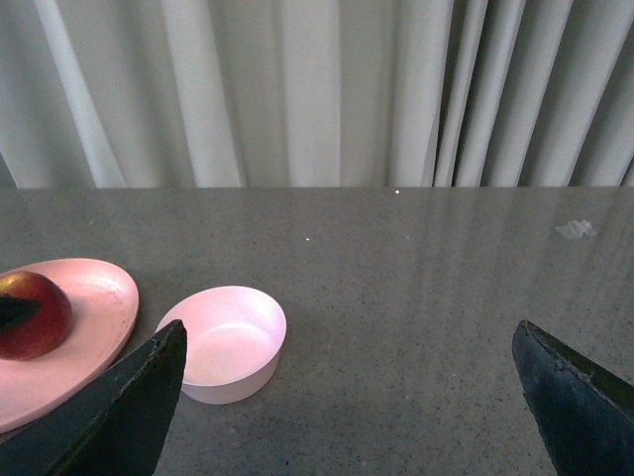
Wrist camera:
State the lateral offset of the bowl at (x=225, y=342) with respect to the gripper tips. 0.103 m left
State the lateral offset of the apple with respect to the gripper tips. 0.277 m left
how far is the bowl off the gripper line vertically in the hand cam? 0.221 m down
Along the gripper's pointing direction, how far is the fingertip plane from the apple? 0.209 m
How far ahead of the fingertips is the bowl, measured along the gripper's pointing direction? 0.223 m
